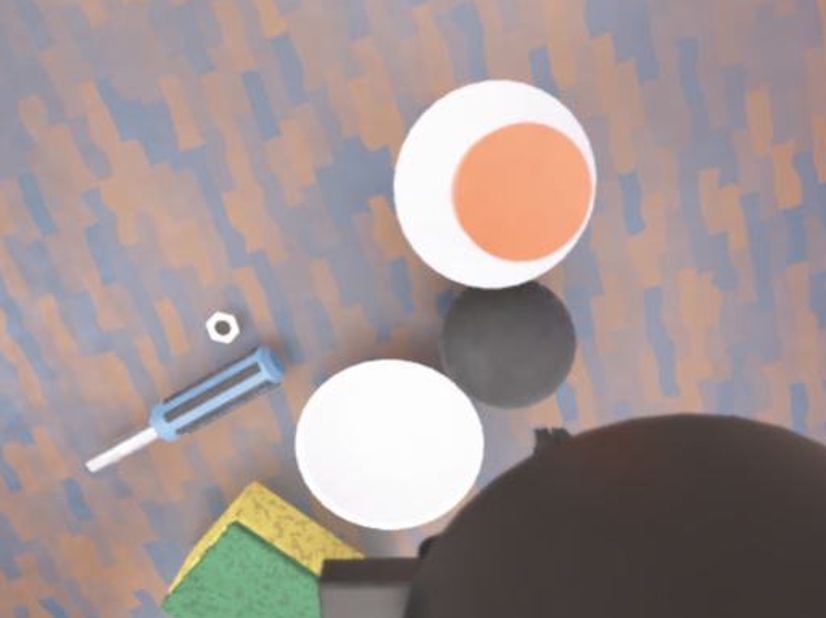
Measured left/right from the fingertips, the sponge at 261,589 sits 4.0 inches left.
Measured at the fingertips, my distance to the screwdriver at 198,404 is 6.6 inches.
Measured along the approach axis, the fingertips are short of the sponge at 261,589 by 3.2 inches.
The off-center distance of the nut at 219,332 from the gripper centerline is 4.8 inches left.
